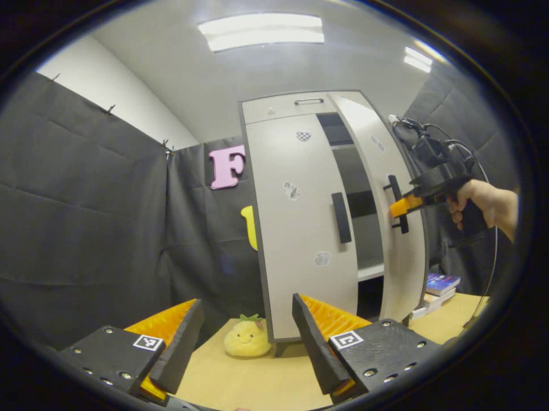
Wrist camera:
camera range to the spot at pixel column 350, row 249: 0.443 m
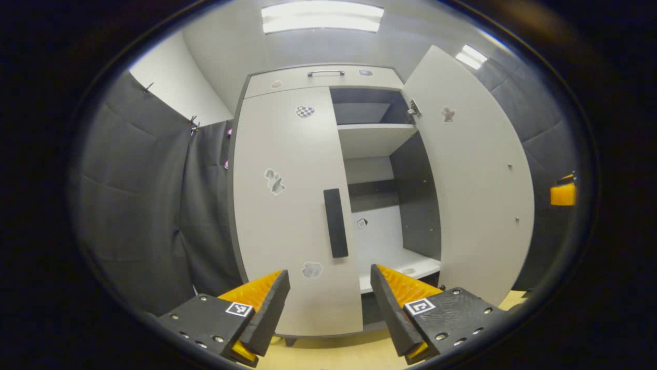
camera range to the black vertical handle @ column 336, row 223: 0.292 m
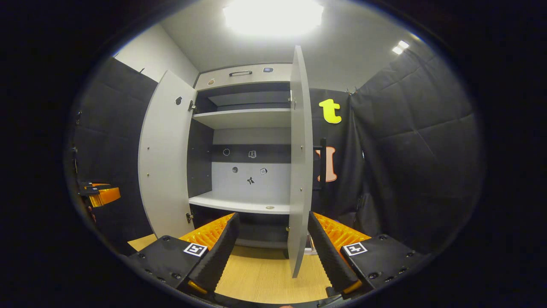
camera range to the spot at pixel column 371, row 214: 0.693 m
